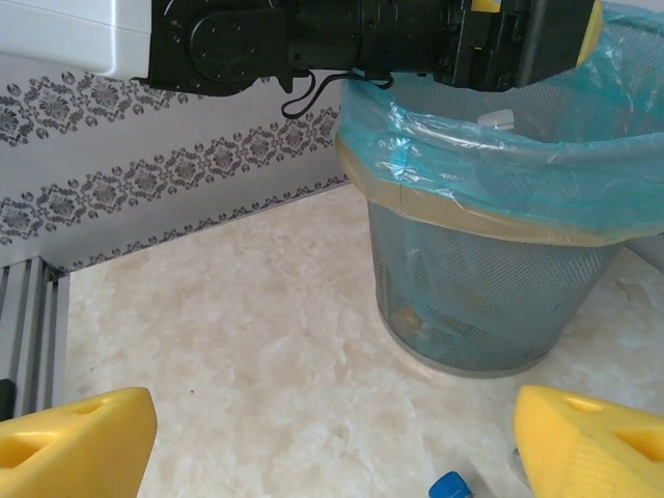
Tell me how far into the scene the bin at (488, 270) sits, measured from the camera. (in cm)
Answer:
Approx. 29.9 cm.
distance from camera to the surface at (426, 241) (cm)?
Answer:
Approx. 31.1 cm.
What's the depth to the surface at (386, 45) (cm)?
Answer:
Approx. 25.1 cm.
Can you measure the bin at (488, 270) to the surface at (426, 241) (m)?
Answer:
Approx. 0.049 m.
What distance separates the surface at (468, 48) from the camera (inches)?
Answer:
Approx. 9.6 in.
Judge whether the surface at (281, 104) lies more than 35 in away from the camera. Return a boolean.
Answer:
False
